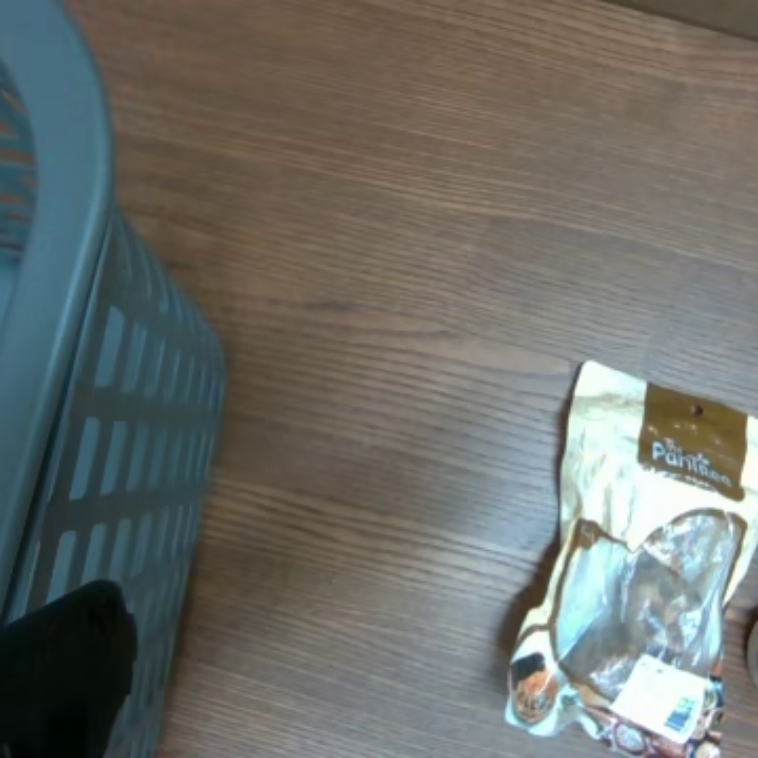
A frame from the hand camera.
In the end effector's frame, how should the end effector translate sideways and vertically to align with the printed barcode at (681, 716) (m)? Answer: right by 0.12 meters; down by 0.27 meters
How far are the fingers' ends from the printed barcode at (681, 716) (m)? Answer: roughly 0.35 meters
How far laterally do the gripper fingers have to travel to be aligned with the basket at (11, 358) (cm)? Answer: left by 10 centimeters
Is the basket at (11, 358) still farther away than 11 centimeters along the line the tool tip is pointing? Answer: no
